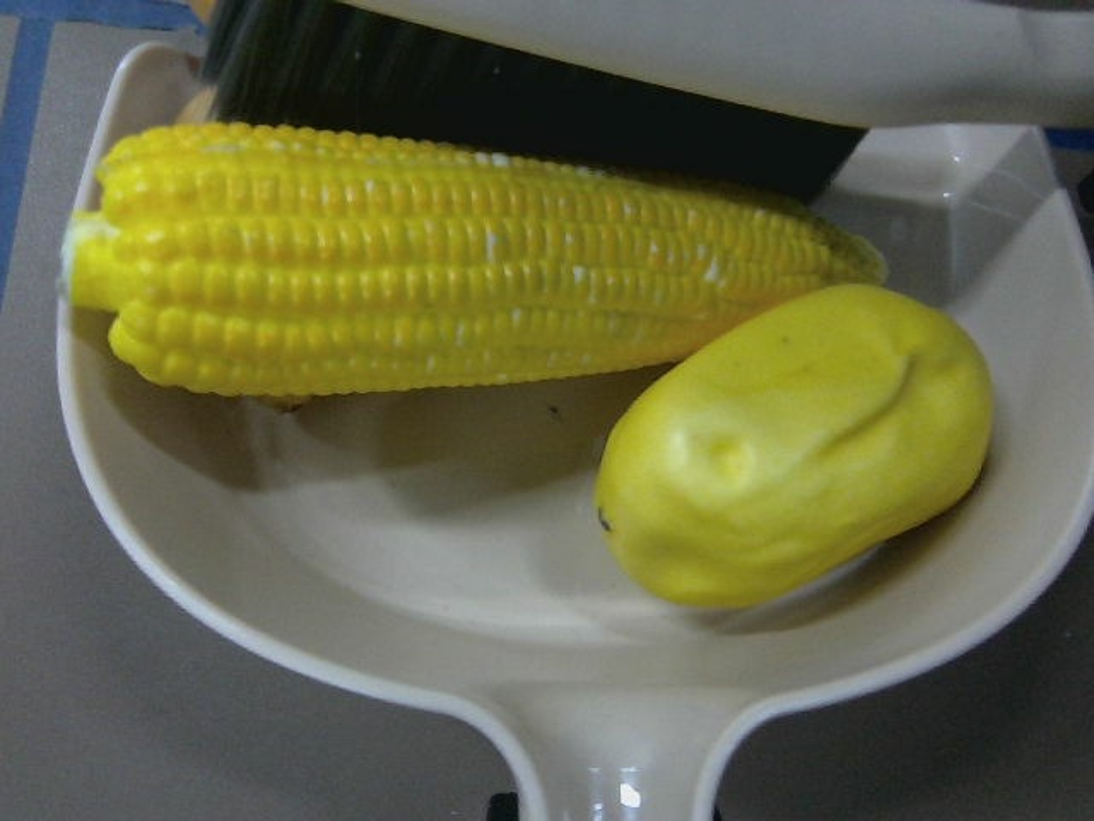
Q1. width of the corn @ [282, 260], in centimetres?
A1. It measures about 4.6 centimetres.

